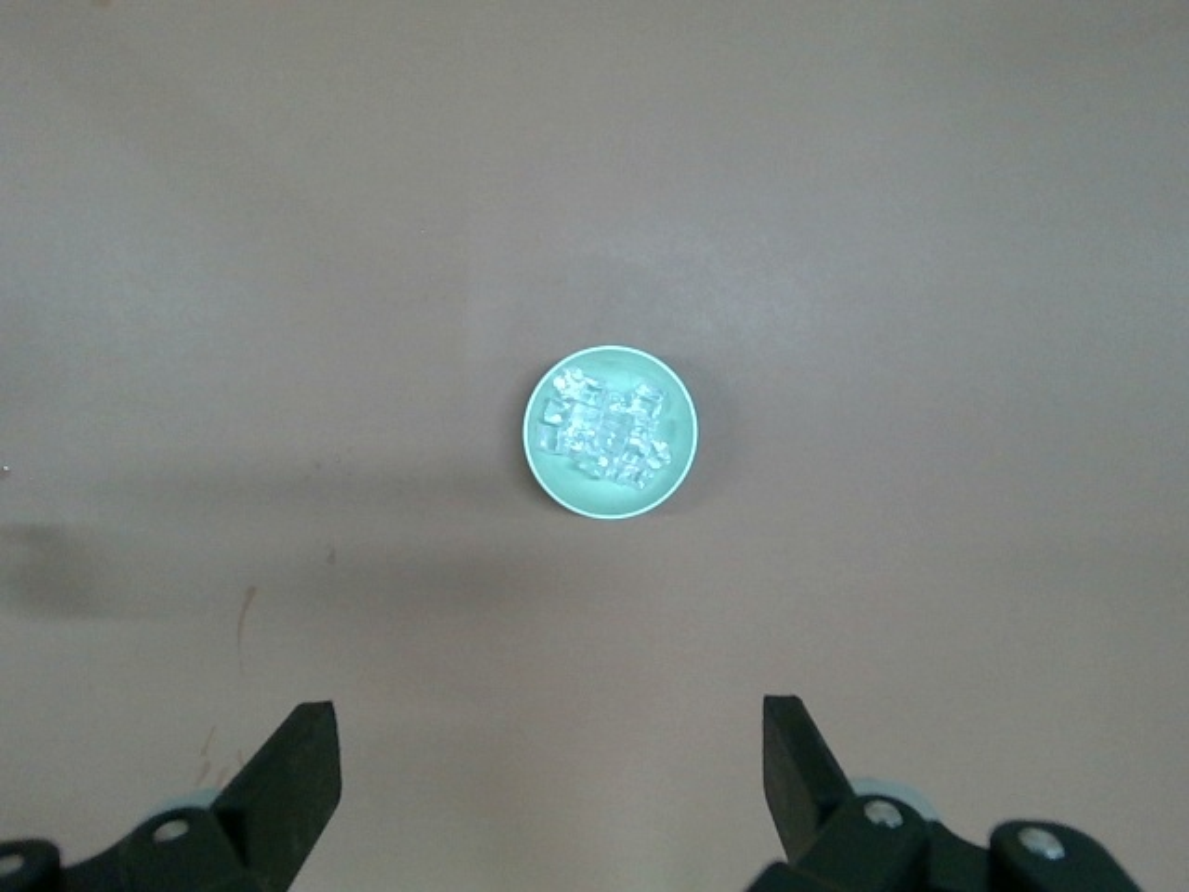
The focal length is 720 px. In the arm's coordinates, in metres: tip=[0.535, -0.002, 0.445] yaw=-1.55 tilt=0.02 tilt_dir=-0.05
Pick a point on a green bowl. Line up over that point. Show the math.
Green bowl: at (535, 432)
Spot straight below the gripper: (579, 472)
Gap right in the image: about -0.035 m
Gap up in the image: about 0.035 m
Image right, in the arm's axes = (cos(yaw), sin(yaw)) = (cos(-1.55), sin(-1.55)) = (0.021, -1.000)
Image up, in the arm's axes = (-sin(yaw), cos(yaw)) = (1.000, 0.021)
Move = gap right * image right + gap up * image up = -0.035 * (0.021, -1.000) + 0.035 * (1.000, 0.021) = (0.034, 0.036) m
Target = tip + move = (0.535, -0.002) + (0.034, 0.036) = (0.569, 0.034) m
Distance to move = sqrt(0.034^2 + 0.036^2) = 0.050 m
Already lined up (within 0.02 m)? 0.050 >= 0.02, so no
